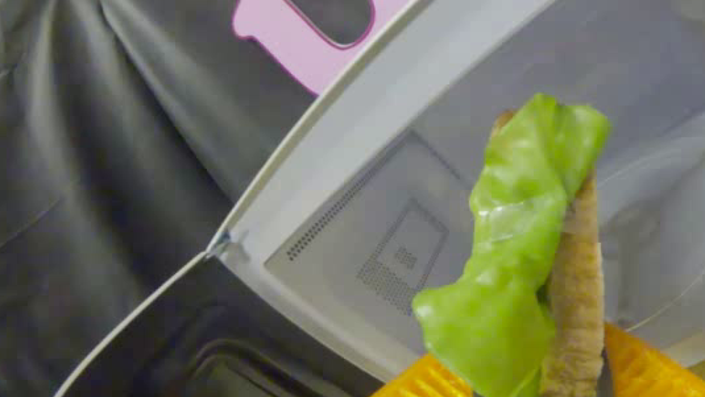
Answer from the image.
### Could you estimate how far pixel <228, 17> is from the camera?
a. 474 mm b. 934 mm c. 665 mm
c

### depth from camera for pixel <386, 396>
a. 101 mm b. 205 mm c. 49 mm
a

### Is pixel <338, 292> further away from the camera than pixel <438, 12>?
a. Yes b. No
a

